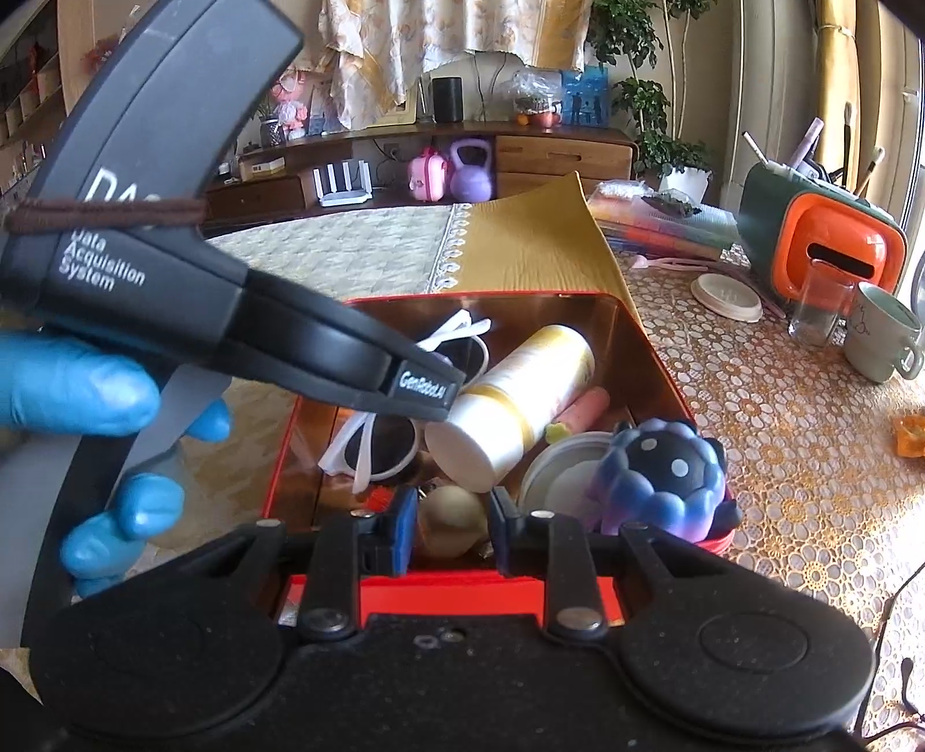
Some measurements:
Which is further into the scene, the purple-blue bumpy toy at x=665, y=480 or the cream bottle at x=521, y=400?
cream bottle
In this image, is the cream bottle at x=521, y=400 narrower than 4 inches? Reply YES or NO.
YES
